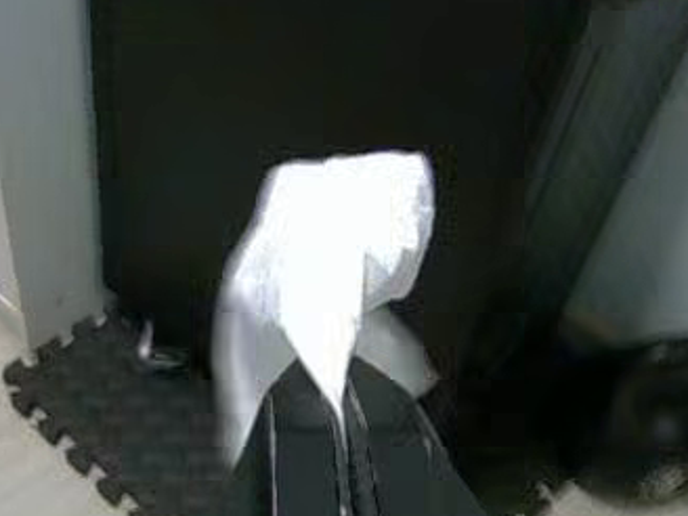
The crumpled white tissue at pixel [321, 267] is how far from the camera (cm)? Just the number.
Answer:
11.3
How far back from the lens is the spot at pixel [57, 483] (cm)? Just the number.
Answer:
92.4
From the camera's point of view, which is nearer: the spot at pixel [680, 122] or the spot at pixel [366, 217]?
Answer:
spot at pixel [366, 217]
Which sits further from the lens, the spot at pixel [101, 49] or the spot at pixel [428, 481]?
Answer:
spot at pixel [101, 49]
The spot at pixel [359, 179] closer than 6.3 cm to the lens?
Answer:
no
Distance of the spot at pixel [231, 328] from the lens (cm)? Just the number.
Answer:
11.7
